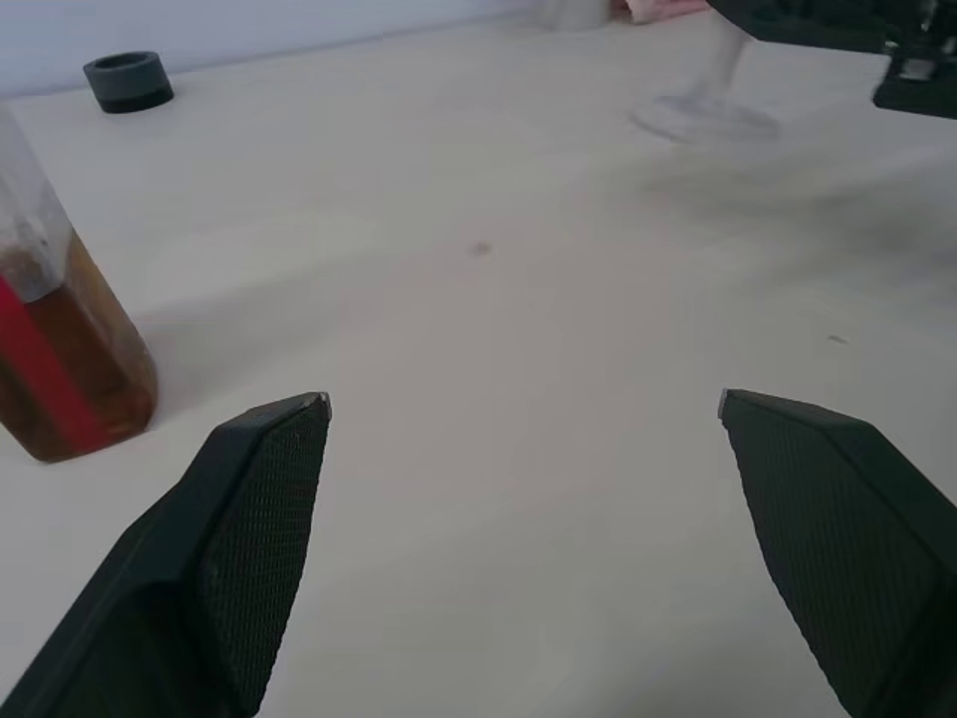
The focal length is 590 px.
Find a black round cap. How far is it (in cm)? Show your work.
Position in the image: (127, 81)
Opposite edges: (94, 93), (164, 70)
Apparent span = √((164 - 94)² + (93 - 70)²) = 74 px
Physical span ≈ 6.2 cm
Distance = focal length · physical span / apparent span = 590 · 6.2 / 74 = 49.4 cm
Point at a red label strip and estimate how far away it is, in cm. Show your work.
Position in the image: (27, 352)
Opposite edges: (22, 382), (57, 359)
Apparent span = √((57 - 22)² + (382 - 359)²) = 42 px
Physical span ≈ 1.3 cm
Distance = focal length · physical span / apparent span = 590 · 1.3 / 42 = 18.3 cm
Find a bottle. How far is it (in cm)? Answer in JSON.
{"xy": [78, 374], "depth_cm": 19.6}
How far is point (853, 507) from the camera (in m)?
0.07
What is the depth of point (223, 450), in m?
0.07
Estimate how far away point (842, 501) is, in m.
0.07
